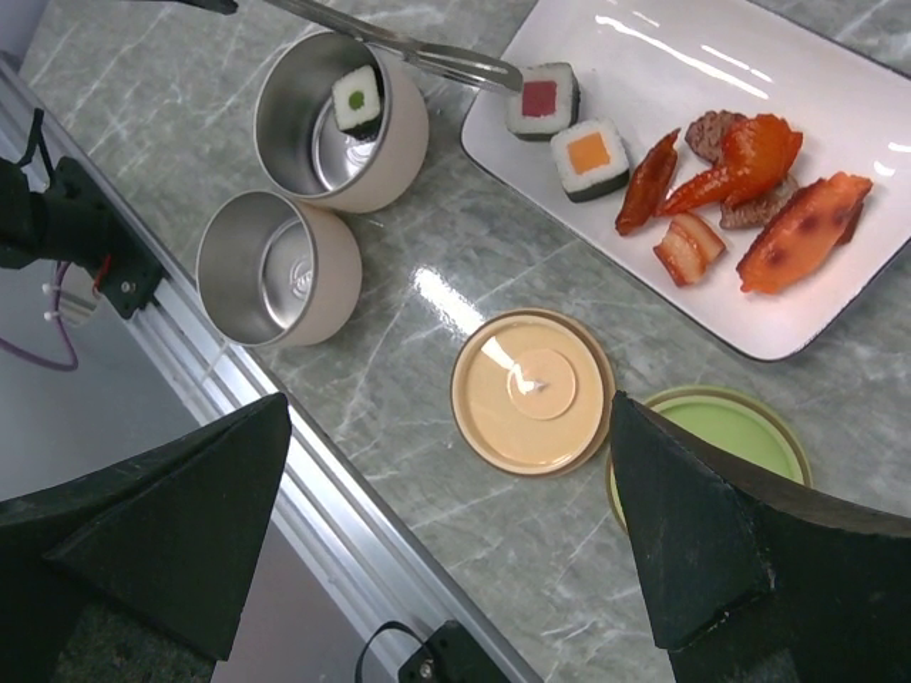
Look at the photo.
**sideways move needed to align with the tan lid seen at <530, 392>, in m?**
Right 0.047 m

**Estimate the camera's range to the tan lid seen at <530, 392>. I need it in m.**
0.374 m

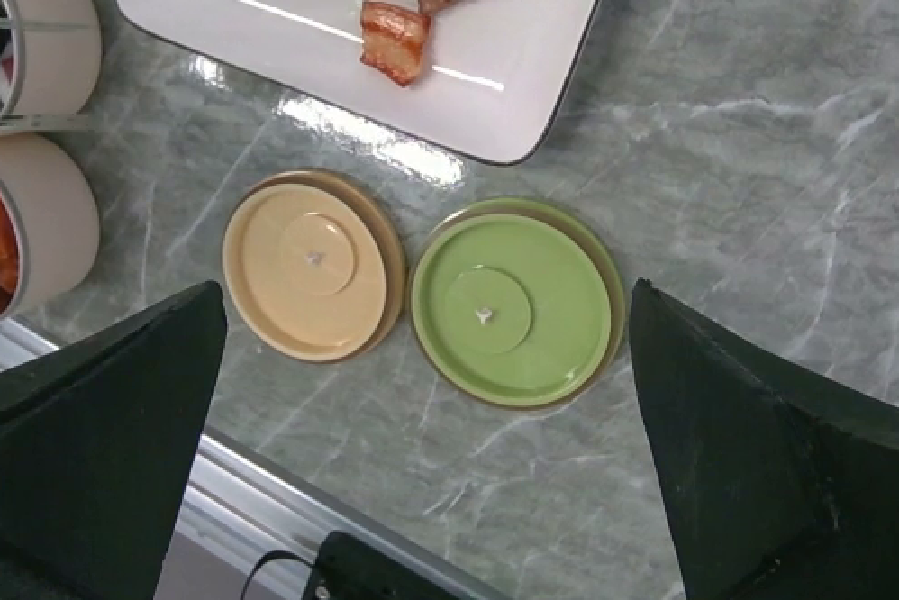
**sideways move needed to align with the tan lid seen at <314, 265>, in m?**
Left 0.071 m

**Estimate the camera's range to the tan lid seen at <314, 265>. I need it in m.**
0.400 m

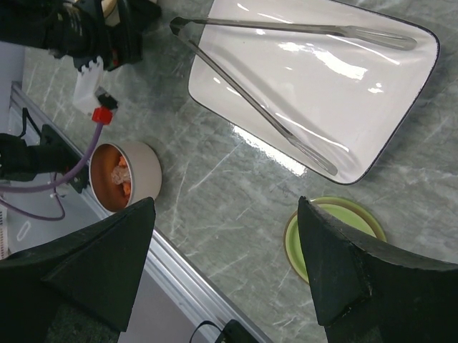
**sideways move needed to align with the round lunch box seen at <147, 168>, in m?**
Left 0.130 m

**Estimate the camera's range to the round lunch box seen at <147, 168>. I need it in m.**
0.431 m

